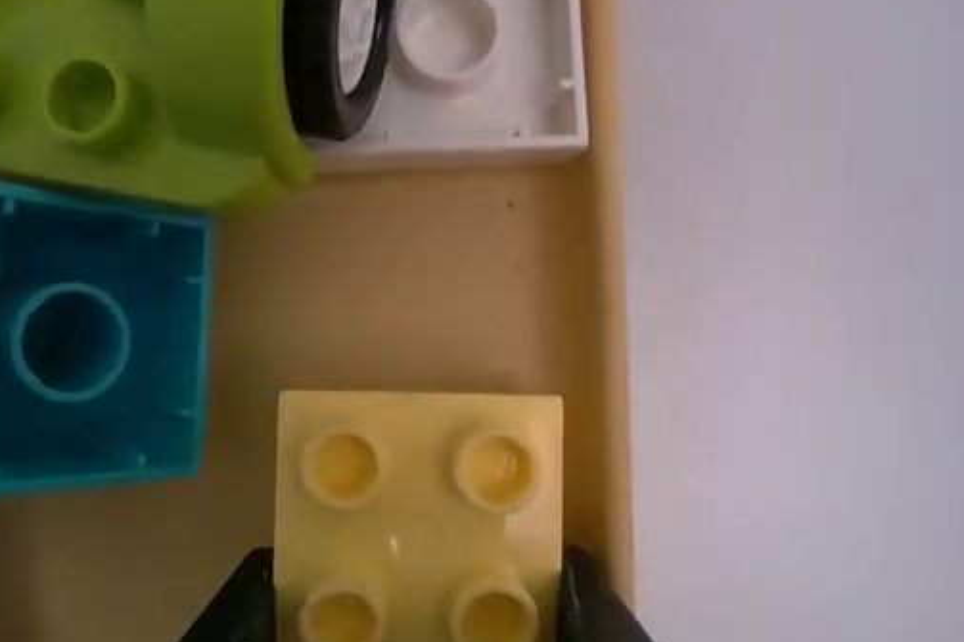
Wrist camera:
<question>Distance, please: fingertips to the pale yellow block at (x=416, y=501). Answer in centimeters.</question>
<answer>Roughly 2 centimeters</answer>
